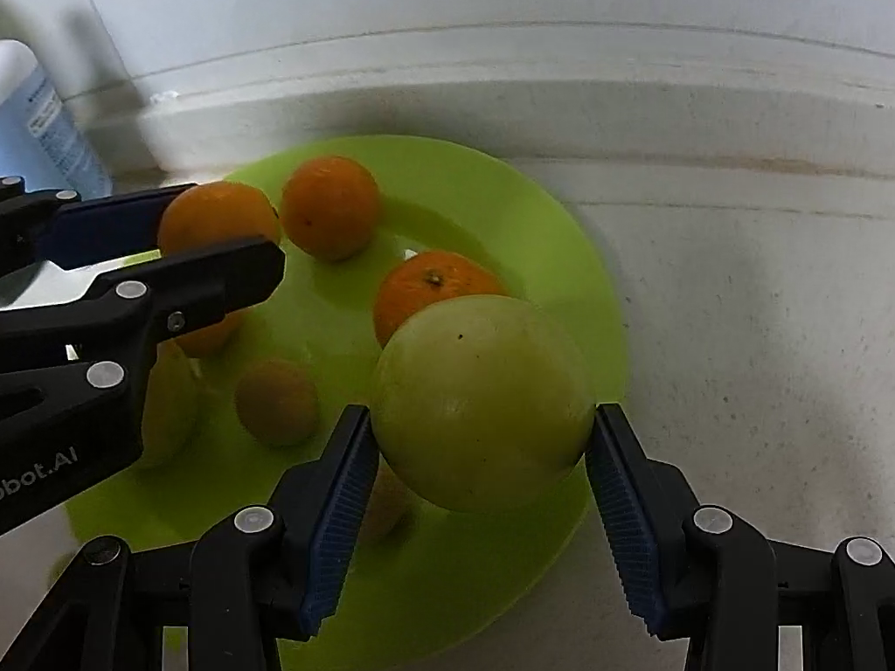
Distance between the lime green plate @ (418, 591) and the dish-soap bottle @ (24, 141) please
Tell me briefly.
Roughly 25.2 centimetres.
Judging by the image, how wide do you think the large green fruit @ (481, 394) is? Tell me briefly.
Approximately 4.6 centimetres.
Depth to the lime green plate, please. Tell me briefly.
About 12.5 centimetres.
What's nearer the camera in this picture, the dish-soap bottle @ (24, 141) or the large green fruit @ (481, 394)? Tell me briefly.
The large green fruit, I think.
